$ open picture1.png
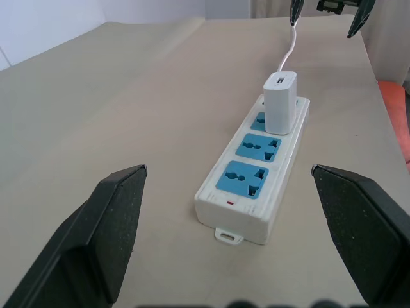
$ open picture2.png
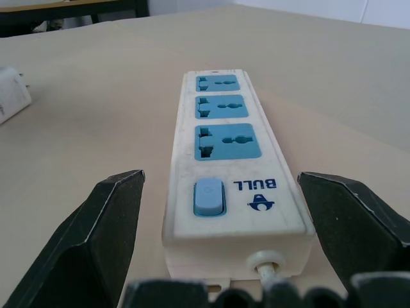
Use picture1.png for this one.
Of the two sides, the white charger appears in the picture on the right.
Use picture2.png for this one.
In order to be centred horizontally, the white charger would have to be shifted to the right.
